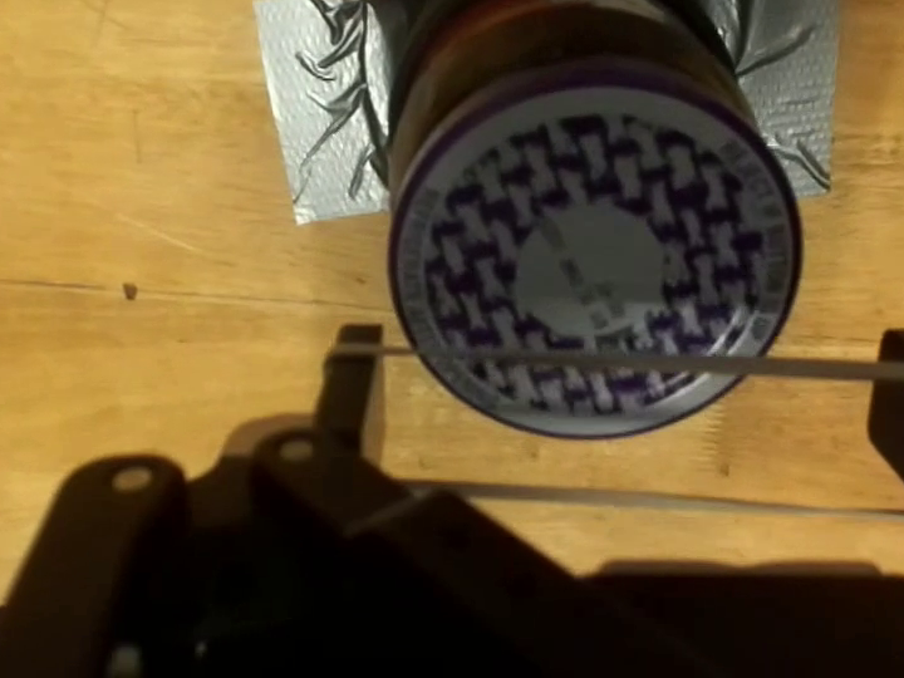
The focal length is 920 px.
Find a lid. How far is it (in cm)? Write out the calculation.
Pixel: (595, 215)
Edge pixels: (393, 291), (795, 206)
Apparent size = √((795 - 393)² + (291 - 206)²) = 411 px
Physical size ≈ 6.4 cm
Depth = focal length · physical size / apparent size = 920 · 6.4 / 411 = 14.3 cm
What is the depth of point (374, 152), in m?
0.28
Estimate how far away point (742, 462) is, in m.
0.33
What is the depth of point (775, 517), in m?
0.33
